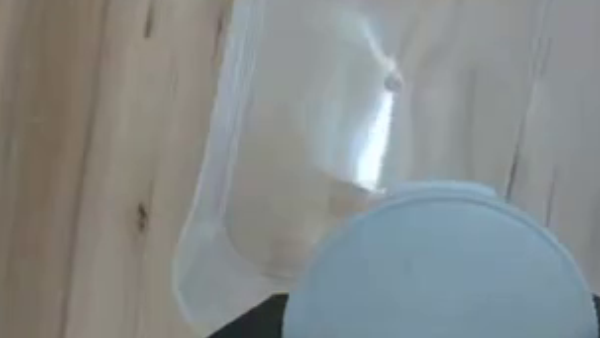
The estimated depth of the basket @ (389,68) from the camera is 27.1 centimetres.
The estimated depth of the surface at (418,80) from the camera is 27.2 centimetres.
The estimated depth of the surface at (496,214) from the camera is 8.5 centimetres.
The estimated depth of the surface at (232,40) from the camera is 26.5 centimetres.
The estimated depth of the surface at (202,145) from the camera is 26.5 centimetres.
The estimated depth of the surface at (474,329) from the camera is 8.4 centimetres.
